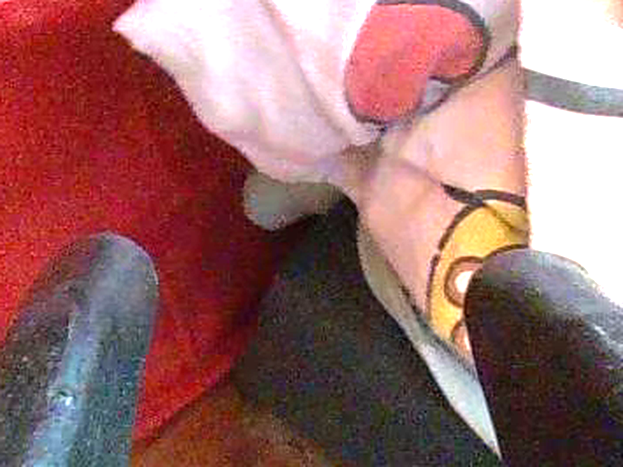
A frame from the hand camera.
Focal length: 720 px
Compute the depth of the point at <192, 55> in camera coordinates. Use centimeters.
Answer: 24.8 cm
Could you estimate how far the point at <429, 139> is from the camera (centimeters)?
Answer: 28.6 cm
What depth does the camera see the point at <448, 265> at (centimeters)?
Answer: 27.9 cm
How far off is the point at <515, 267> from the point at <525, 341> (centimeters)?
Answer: 1.2 cm
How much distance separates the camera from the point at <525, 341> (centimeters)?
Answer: 9.0 cm
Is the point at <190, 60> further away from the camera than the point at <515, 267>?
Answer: Yes
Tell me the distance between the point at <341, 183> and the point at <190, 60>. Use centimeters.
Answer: 9.6 cm
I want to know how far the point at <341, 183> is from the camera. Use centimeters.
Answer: 31.7 cm
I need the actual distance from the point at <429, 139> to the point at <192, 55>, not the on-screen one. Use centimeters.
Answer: 10.0 cm
